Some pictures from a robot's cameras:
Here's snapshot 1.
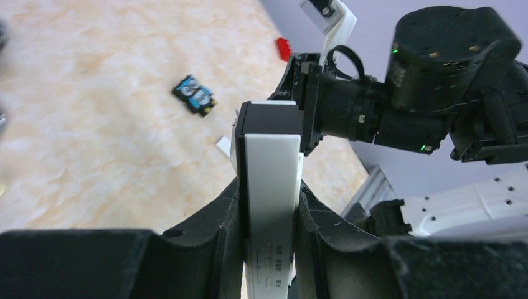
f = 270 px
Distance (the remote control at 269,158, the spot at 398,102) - 156 mm
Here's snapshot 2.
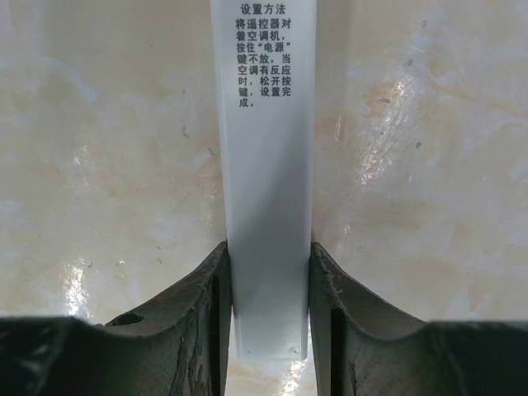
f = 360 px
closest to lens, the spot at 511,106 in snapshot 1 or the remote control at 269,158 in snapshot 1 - the remote control at 269,158 in snapshot 1
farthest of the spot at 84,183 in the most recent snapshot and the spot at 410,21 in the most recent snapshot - the spot at 84,183 in the most recent snapshot
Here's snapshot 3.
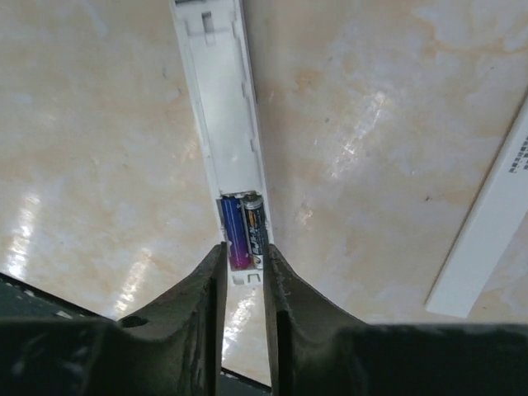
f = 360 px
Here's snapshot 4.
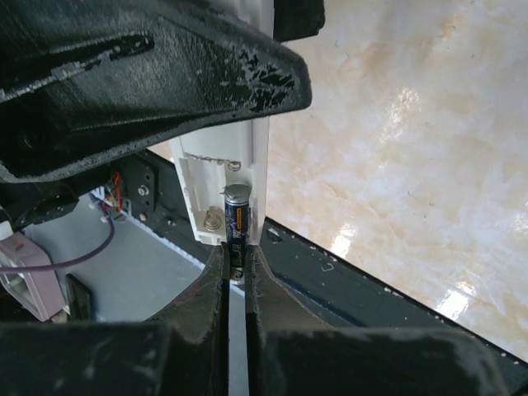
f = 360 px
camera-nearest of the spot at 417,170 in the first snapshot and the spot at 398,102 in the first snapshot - the spot at 398,102 in the first snapshot
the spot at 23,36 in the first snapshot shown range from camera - 345 mm
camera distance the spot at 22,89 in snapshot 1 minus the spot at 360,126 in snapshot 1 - 77 mm
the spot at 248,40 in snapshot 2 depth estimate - 99 mm
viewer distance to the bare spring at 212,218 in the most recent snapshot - 146 mm
